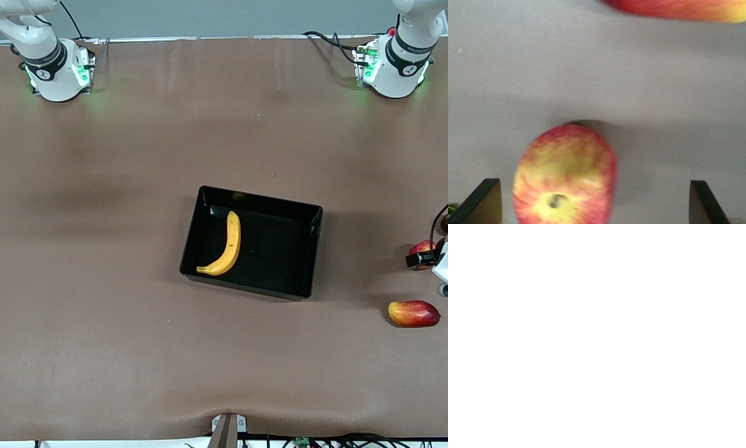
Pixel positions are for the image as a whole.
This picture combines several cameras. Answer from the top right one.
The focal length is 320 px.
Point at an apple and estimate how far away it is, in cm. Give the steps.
Pixel: (565, 184)
Edge pixels: (515, 176), (612, 193)
Size in pixels = √((612 - 515)² + (193 - 176)²) = 98 px
Real size ≈ 6.2 cm
Distance from the camera = focal length · real size / size in pixels = 320 · 6.2 / 98 = 20.2 cm
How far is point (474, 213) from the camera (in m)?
0.122
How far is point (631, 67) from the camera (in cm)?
23.5
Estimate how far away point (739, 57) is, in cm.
22.7
